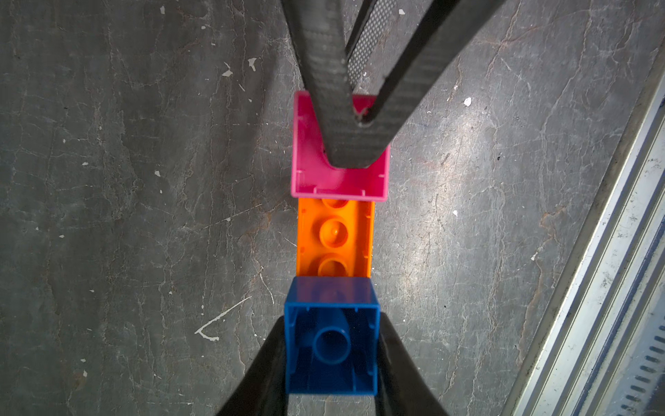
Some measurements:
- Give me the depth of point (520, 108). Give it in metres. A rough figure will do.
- 0.22 meters.
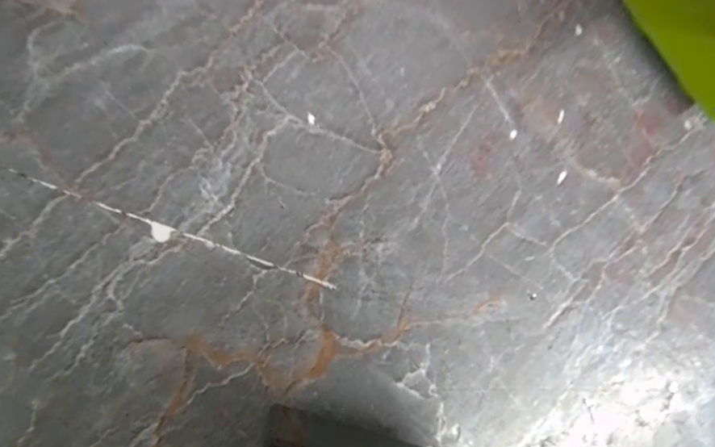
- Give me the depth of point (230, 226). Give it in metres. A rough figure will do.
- 0.11 meters.
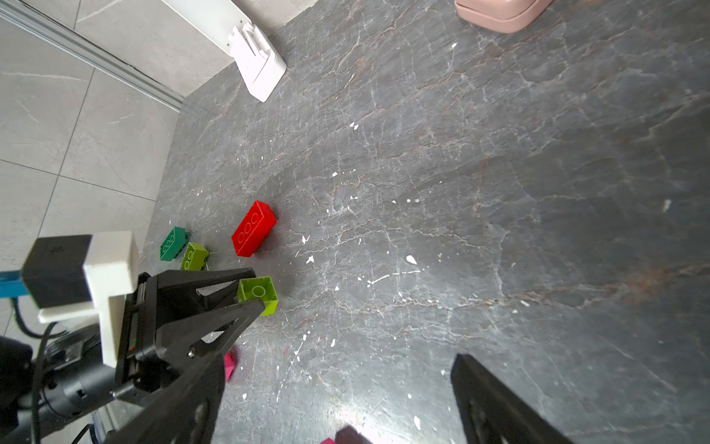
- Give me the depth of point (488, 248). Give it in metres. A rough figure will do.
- 0.17 meters.
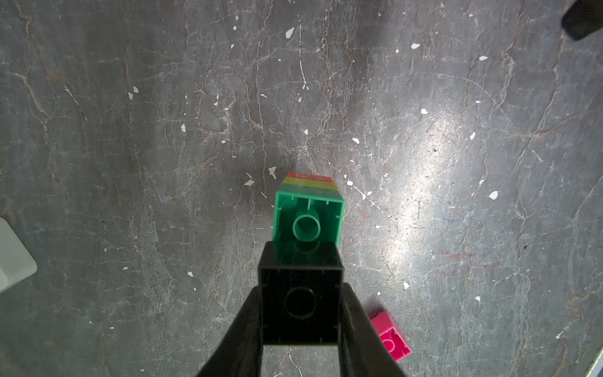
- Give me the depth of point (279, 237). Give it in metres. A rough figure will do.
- 0.10 meters.
